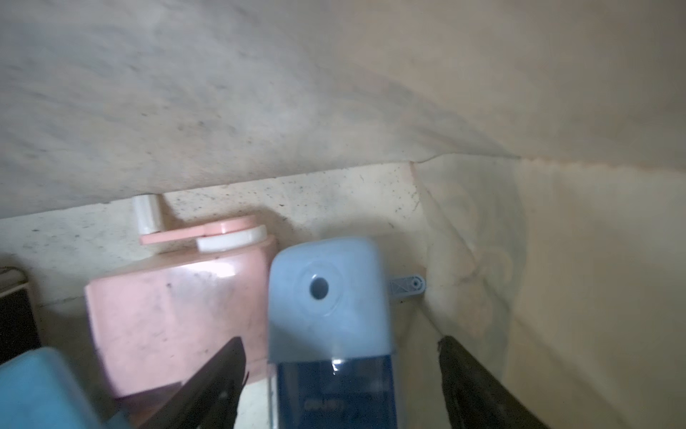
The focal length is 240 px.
more remote of the point at (x=292, y=359) and the point at (x=359, y=205) ... point at (x=359, y=205)
the point at (x=485, y=402) depth from viewpoint (millimetres) ... 66
range to the point at (x=104, y=412) (millimetres) ... 94
the point at (x=307, y=407) range from camera (millimetres) ... 88
range to the point at (x=177, y=254) (millimetres) ... 124
